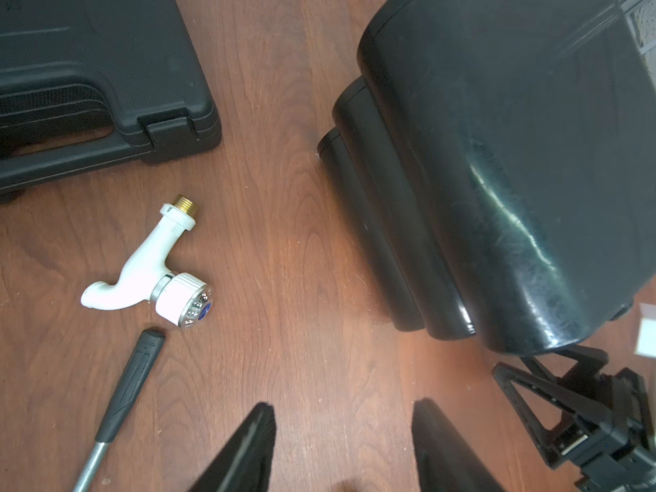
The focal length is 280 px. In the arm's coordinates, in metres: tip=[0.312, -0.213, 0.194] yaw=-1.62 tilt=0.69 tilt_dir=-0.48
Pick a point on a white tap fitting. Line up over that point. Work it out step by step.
White tap fitting: pixel (178, 292)
Going straight down, the gripper lands at: (285, 335)
Error right in the image ≈ -0.087 m
Error up in the image ≈ 0.039 m
Image right, in the arm's axes = (cos(yaw), sin(yaw)) = (cos(-1.62), sin(-1.62)) = (-0.049, -0.999)
Image up, in the arm's axes = (-sin(yaw), cos(yaw)) = (0.999, -0.049)
Move = error right · image right + error up · image up = -0.087 · (-0.049, -0.999) + 0.039 · (0.999, -0.049) = (0.043, 0.085) m
Target = tip + move = (0.312, -0.213) + (0.043, 0.085) = (0.355, -0.128) m
Length of the move = √(0.043² + 0.085²) = 0.095 m
Lined up before the move (within 0.02 m)? 0.095 ≥ 0.02, so no
